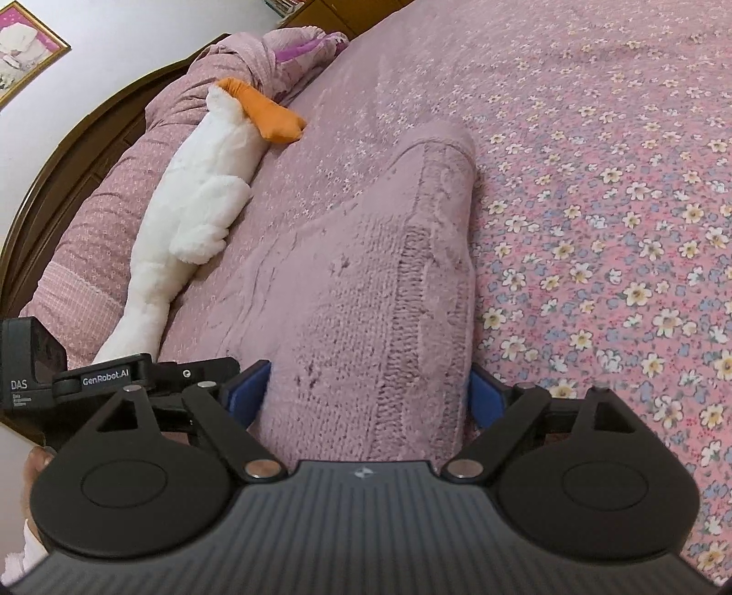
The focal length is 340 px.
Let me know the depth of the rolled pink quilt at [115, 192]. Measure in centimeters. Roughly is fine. 65 centimeters.
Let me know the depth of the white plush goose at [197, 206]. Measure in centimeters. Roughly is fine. 57 centimeters.
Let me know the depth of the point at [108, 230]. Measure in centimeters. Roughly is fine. 62 centimeters.
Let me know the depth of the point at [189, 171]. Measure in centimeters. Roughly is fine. 60 centimeters.
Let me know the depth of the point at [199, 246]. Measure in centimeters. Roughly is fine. 54 centimeters.
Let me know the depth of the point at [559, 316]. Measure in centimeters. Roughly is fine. 13 centimeters.
